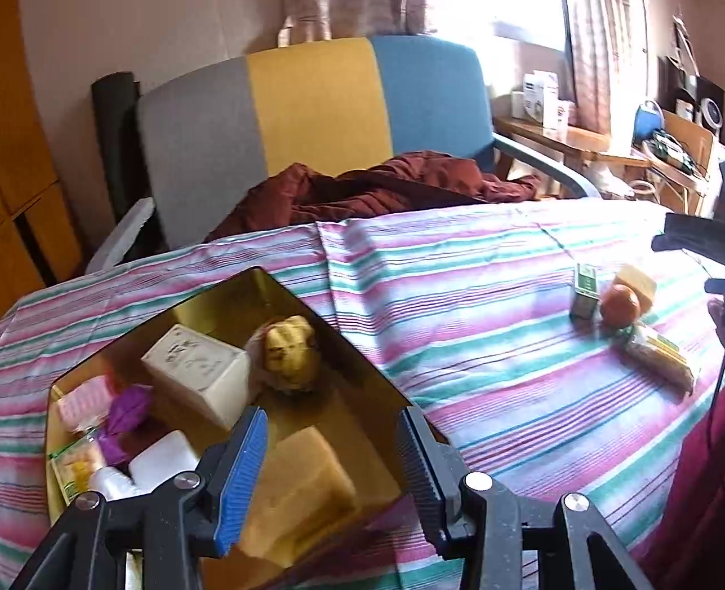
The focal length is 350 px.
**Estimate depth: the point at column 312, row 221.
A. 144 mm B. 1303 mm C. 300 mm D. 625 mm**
D

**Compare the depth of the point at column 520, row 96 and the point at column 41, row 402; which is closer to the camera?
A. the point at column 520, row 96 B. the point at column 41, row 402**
B

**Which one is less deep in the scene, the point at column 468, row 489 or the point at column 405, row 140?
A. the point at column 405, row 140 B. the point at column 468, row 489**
B

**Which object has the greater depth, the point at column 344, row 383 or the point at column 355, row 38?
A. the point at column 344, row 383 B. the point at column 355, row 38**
B

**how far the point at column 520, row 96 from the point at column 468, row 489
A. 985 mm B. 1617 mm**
B

